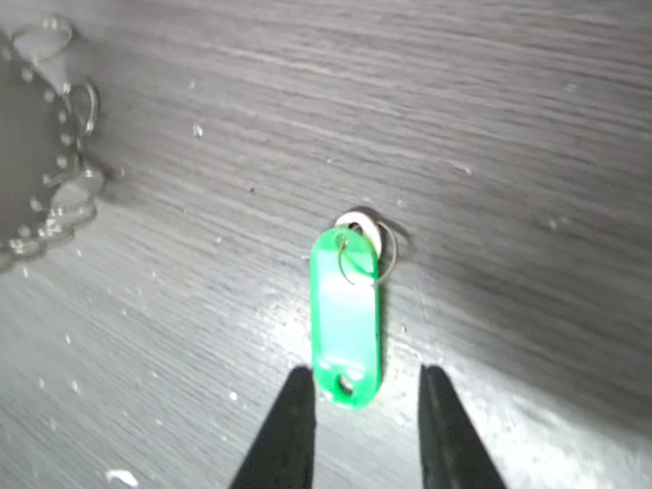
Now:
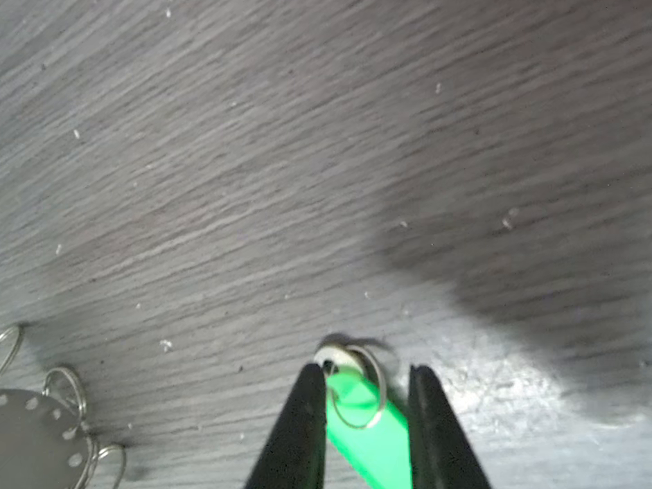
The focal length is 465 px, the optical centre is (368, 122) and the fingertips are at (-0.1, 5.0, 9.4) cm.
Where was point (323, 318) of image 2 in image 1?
[349, 197]
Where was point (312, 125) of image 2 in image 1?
[443, 44]
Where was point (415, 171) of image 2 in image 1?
[505, 137]
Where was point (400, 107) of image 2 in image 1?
[527, 81]
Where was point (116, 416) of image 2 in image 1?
[113, 157]
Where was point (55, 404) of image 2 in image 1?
[64, 109]
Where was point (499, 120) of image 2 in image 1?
[602, 145]
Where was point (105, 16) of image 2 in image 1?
out of view
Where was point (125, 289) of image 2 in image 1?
[189, 65]
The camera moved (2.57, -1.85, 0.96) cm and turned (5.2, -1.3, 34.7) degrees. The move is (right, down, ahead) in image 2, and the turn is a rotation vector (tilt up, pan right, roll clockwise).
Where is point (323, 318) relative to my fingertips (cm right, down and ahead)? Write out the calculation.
Match in image 1: (349, 197)
Lens distortion: small
With the camera's turn undone = (349, 197) rotated by (-5.2, 1.3, -34.7) degrees = (418, 233)
Shift in x = 418 - 323 = 95 px
Pixels from centre = 418 - 368 = 50 px
Depth = (focal length * move right - pixels from centre * move ahead) / shift = (465 * 2.57 - 50 * 0.96) / 95 = (1195.05 - 48) / 95 = 1147.05 / 95 = 12.1 cm
Right of the camera: about -1.2 cm
Down from the camera: about 4.8 cm
From the fingertips = (right, down, depth) - fingertips = (-1.2, 4.8, 12.1) - (-0.1, 5.0, 9.4) = (-1.1, -0.2, 2.7) cm
Would the fingertips close on that exact spot? no
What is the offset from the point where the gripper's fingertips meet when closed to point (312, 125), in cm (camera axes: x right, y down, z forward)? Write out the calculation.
Match in image 1: (443, 44)
Lens distortion: small
With the camera's turn undone = (443, 44) rotated by (-5.2, 1.3, -34.7) degrees = (407, 53)
Shift in x = 407 - 312 = 95 px
Pixels from centre = 407 - 368 = 39 px
Depth = (focal length * move right - pixels from centre * move ahead) / shift = (465 * 2.57 - 39 * 0.96) / 95 = (1195.05 - 37.44) / 95 = 1157.61 / 95 = 12.2 cm
Right of the camera = (x - centre x) * depth / focal length = (312 - 368) * 12.2 / 465 = -1.5 cm
Down from the camera = (y - centre y) * depth / focal length = (125 - 122) * 12.2 / 465 = 0.1 cm
From the fingertips = (right, down, depth) - fingertips = (-1.5, 0.1, 12.2) - (-0.1, 5.0, 9.4) = (-1.4, -4.9, 2.8) cm
Would the fingertips close on that exact spot? no
